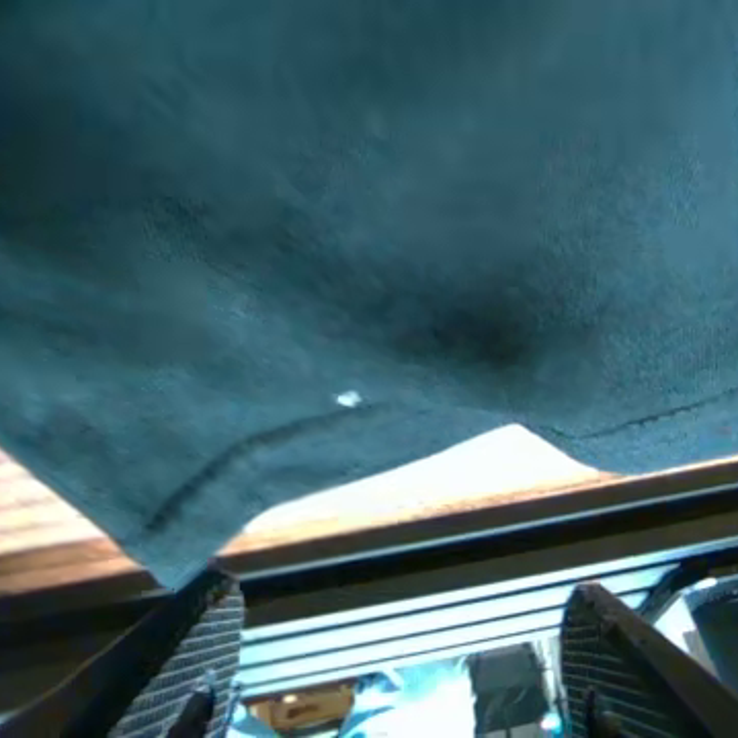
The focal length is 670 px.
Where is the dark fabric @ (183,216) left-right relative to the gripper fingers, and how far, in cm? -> Left 2.6 centimetres.
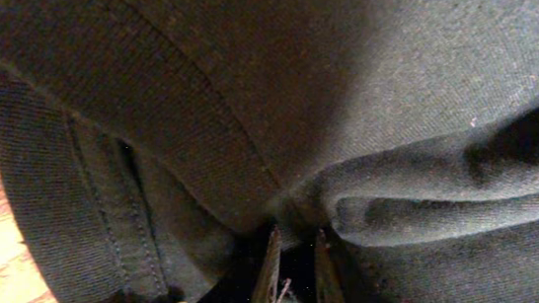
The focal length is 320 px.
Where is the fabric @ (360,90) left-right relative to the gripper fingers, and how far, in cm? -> Right 1.6 centimetres.
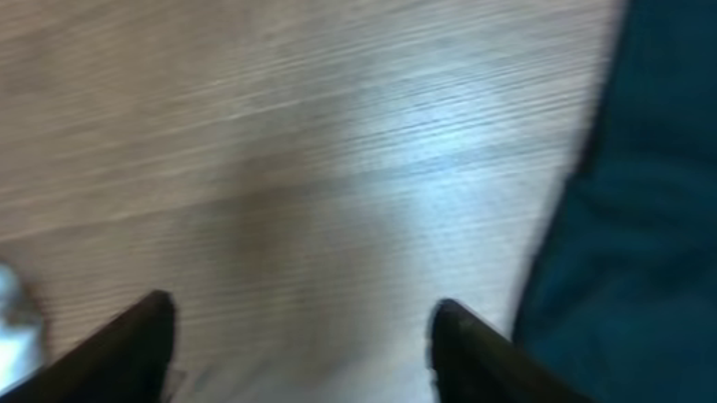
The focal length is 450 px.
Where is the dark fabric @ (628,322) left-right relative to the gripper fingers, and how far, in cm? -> Right 17.1 centimetres.
